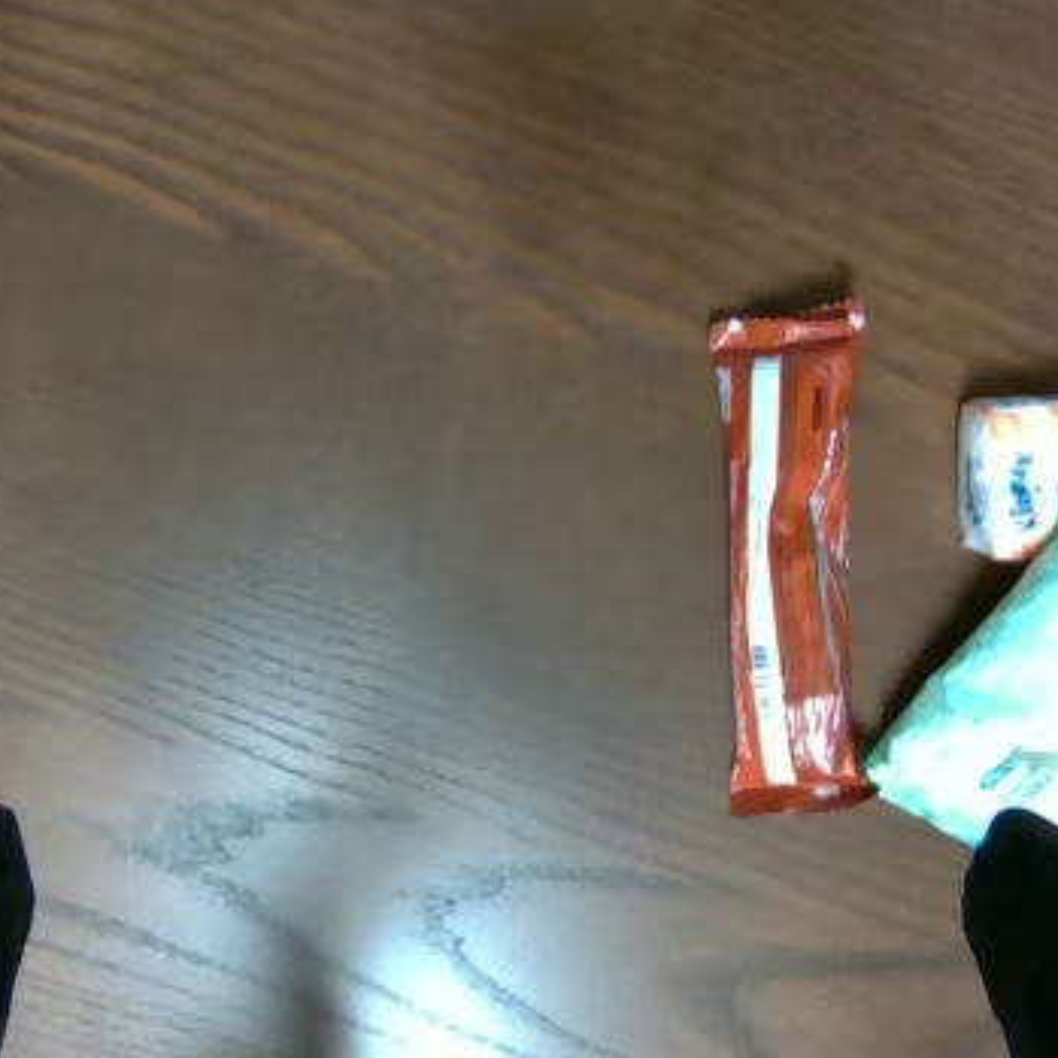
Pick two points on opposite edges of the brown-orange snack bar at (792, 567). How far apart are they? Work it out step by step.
True size ≈ 17.8 cm
Endpoints: (786, 318), (798, 812)
Size in the image = sqrt((798 - 786)^2 + (812 - 318)^2) = 494 px
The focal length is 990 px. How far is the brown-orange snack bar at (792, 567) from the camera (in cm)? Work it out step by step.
Depth = focal length * true size / size in the image = 990 * 17.8 / 494 = 35.7 cm
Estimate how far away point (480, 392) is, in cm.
35.1
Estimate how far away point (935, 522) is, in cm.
35.8
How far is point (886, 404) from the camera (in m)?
0.354
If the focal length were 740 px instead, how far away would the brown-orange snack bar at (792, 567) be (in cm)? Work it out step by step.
Depth = focal length * true size / size in the image = 740 * 17.8 / 494 = 26.7 cm
